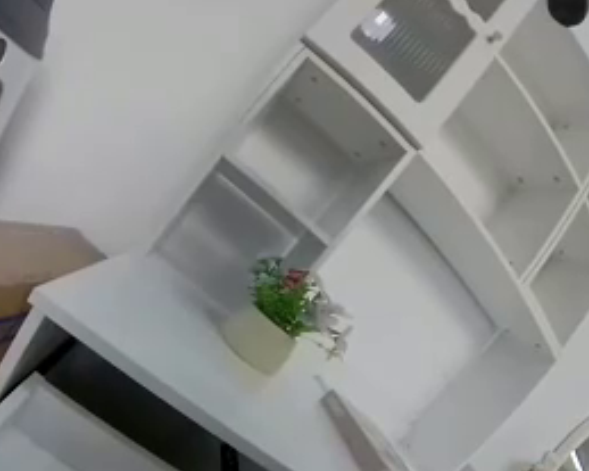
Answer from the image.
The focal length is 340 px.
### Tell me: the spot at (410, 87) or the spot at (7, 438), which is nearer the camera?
spot at (7, 438)

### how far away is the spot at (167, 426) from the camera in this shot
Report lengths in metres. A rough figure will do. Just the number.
0.52

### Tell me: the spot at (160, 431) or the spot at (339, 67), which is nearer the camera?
spot at (160, 431)

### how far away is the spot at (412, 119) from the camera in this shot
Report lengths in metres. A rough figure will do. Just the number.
0.70

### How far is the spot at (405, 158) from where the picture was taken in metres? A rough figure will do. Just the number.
0.72

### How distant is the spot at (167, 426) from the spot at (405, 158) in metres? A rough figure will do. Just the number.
0.69

